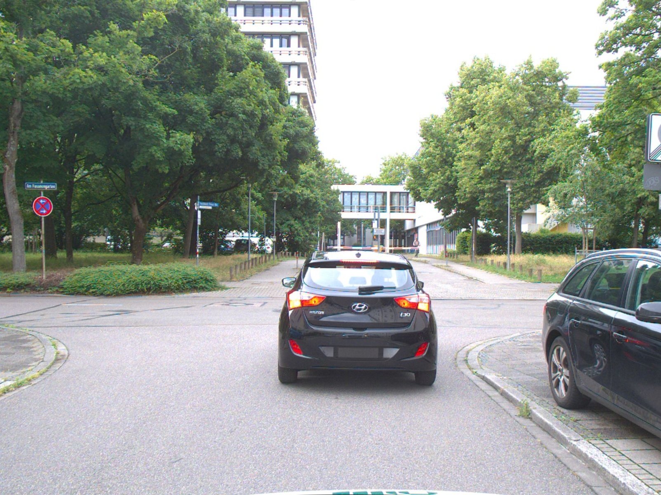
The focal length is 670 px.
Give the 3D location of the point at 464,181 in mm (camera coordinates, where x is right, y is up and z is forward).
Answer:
(8193, 3889, 40717)

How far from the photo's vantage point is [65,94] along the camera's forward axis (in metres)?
20.7

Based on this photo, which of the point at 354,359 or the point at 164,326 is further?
the point at 164,326

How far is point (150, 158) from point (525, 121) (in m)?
24.1

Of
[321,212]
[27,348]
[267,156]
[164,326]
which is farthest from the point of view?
[321,212]

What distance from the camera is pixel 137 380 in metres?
7.85

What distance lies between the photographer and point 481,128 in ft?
134

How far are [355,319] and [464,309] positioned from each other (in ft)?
33.8

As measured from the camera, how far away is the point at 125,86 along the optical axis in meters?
21.2

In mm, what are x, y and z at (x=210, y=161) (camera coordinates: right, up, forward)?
(-5430, 3704, 30382)

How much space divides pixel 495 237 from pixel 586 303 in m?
47.4

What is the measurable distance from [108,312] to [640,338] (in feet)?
43.8

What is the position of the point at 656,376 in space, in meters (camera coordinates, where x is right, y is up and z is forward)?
(2.26, -0.86, 4.57)

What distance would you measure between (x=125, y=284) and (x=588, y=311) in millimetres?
17587

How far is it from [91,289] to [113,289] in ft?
2.39

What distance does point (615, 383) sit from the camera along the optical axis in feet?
16.9

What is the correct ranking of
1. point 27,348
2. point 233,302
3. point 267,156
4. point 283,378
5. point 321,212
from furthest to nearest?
point 321,212, point 267,156, point 233,302, point 27,348, point 283,378

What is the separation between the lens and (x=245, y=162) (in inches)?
1225

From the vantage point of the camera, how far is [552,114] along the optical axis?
39225 millimetres

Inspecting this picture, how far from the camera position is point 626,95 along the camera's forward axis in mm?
26674

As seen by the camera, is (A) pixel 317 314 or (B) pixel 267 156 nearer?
(A) pixel 317 314

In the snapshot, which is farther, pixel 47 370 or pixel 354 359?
pixel 47 370

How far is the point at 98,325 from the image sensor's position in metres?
13.2
